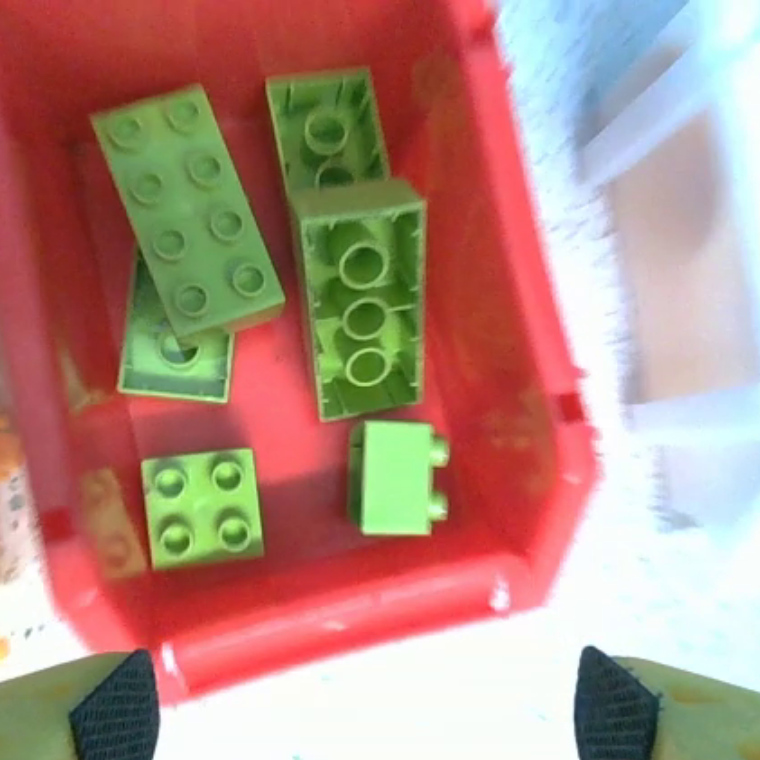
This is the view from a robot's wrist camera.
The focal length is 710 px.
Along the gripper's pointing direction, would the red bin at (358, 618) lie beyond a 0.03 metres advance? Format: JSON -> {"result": true}
